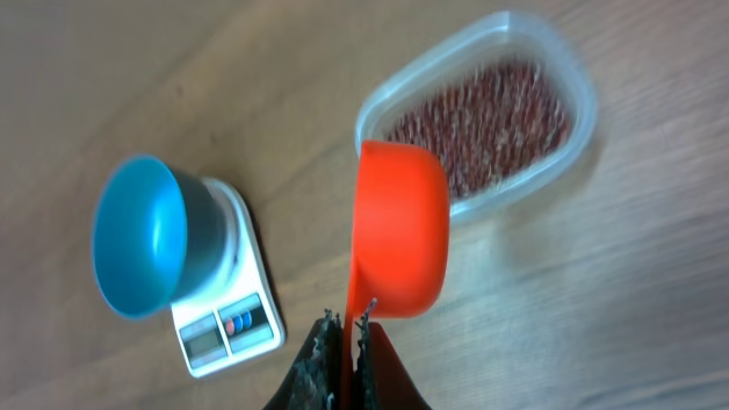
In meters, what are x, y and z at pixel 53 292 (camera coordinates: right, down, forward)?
(-0.555, 0.156, 0.659)

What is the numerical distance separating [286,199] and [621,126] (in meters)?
0.32

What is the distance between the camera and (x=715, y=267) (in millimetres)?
249

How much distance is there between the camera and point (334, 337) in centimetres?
8.1

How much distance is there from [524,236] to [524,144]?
77 millimetres

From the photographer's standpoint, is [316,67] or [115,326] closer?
[316,67]

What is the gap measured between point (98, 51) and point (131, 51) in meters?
0.04

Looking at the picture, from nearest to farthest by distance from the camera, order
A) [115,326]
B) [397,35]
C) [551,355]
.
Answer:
[551,355] < [397,35] < [115,326]

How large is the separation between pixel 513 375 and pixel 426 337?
0.07 metres

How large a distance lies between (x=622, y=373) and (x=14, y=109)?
2.588ft

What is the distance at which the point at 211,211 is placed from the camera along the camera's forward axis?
389 millimetres

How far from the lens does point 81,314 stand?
608 mm

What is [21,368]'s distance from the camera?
685 mm

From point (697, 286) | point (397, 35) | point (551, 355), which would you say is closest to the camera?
point (697, 286)

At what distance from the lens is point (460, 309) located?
12.75 inches

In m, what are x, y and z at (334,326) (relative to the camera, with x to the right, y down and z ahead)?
(-0.007, 0.028, 0.085)

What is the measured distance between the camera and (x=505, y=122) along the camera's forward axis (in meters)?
0.28

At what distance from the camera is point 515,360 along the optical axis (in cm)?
29.9

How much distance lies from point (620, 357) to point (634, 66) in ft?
0.70

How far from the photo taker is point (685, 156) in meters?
0.26

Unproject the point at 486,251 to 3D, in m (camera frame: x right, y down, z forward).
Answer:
(0.103, 0.039, 0.318)

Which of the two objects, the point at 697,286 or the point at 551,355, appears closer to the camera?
the point at 697,286

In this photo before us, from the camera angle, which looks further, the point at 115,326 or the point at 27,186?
the point at 27,186
